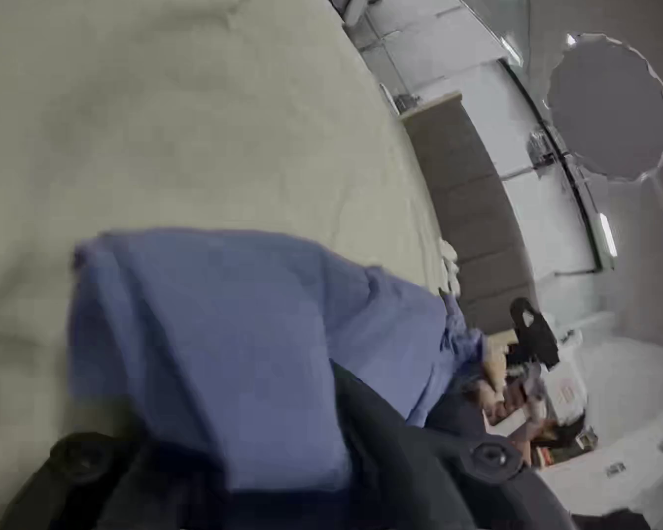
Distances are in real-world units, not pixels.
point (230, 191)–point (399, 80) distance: 319cm.
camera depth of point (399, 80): 253cm.
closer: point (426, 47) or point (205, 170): Point (205, 170).
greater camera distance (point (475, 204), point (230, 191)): Point (475, 204).
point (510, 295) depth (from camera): 100cm.
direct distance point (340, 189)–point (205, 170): 16cm.
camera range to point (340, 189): 26cm.
